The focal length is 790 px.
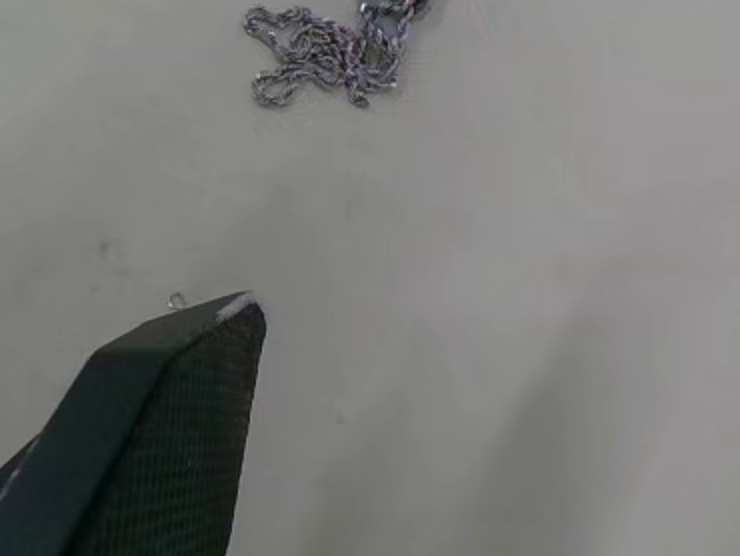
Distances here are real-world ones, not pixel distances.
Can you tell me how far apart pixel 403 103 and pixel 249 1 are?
39mm

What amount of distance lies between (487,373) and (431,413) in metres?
0.01

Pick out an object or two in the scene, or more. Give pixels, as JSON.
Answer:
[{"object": "small chain", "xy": [353, 61]}]

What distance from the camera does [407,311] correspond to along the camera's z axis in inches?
6.06

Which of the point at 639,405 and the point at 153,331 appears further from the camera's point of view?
the point at 639,405

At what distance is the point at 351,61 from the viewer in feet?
0.55

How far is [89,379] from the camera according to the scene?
0.243ft

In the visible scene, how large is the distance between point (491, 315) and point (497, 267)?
0.035 ft

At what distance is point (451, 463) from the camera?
146 mm

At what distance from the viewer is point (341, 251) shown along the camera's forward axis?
156 mm

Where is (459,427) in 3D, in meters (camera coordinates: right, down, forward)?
(0.017, 0.028, 0.149)

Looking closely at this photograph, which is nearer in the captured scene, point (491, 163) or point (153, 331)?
point (153, 331)

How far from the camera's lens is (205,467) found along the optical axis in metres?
0.08

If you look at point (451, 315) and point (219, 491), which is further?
point (451, 315)

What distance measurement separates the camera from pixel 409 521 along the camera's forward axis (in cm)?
14.1

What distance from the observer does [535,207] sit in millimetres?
166

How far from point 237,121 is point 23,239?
44 millimetres

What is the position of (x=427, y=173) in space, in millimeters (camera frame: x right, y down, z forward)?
(12, -22, 164)
